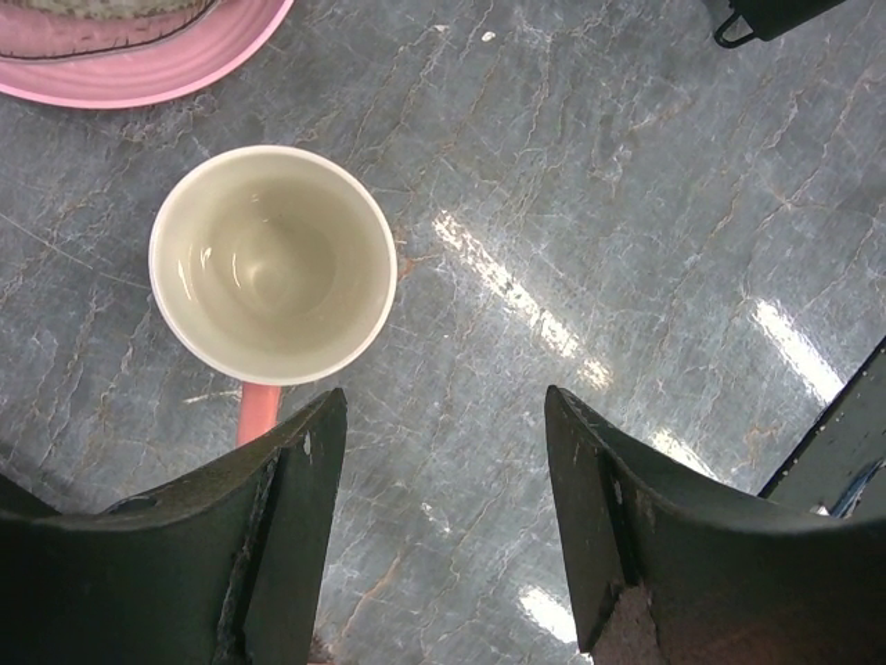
Need depth of the mug located at (272, 256) from the camera. In centimetres, please. Number only.
Answer:
28.2
Need depth of the pink plate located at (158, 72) from the camera. In centimetres, please. Number only.
Answer:
23.8
Is the pink plate sitting left or right of the fingertips?
Answer:
left
Relative to my gripper, is the mug located at (272, 256) on the left or the right?
Answer:
left
